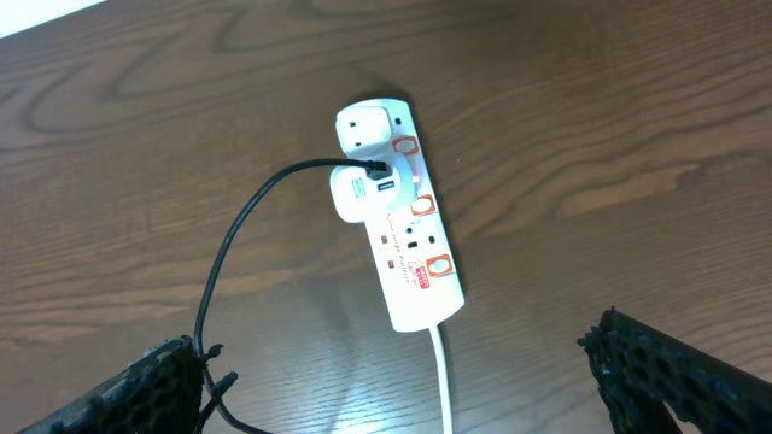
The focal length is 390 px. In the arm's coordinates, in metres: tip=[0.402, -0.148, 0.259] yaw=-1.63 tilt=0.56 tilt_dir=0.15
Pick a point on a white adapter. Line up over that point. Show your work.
White adapter: at (381, 199)
Where the gripper would land: (419, 289)
Gap right in the image ~ -0.029 m
Gap up in the image ~ 0.072 m
Image right, in the arm's axes = (cos(yaw), sin(yaw)) = (cos(-1.63), sin(-1.63)) = (-0.059, -0.998)
Image up, in the arm's axes = (-sin(yaw), cos(yaw)) = (0.998, -0.059)
Move = gap right * image right + gap up * image up = -0.029 * (-0.059, -0.998) + 0.072 * (0.998, -0.059) = (0.074, 0.025) m
Target = tip + move = (0.402, -0.148) + (0.074, 0.025) = (0.476, -0.123) m
Distance to move = sqrt(0.074**2 + 0.025**2) = 0.078 m
Lined up before the move (within 0.02 m)? 0.078 >= 0.02, so no
